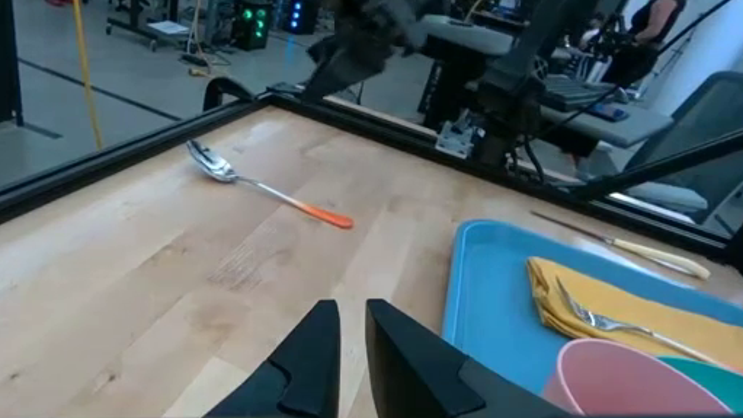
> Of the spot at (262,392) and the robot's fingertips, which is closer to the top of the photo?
the robot's fingertips
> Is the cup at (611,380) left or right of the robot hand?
right
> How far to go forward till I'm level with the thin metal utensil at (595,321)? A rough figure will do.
27 centimeters
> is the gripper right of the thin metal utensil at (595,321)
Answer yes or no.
no
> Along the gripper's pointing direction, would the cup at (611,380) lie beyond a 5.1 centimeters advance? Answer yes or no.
yes
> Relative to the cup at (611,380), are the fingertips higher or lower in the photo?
higher
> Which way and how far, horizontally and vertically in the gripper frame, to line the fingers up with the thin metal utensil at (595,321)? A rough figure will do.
right: 25 centimeters and down: 16 centimeters
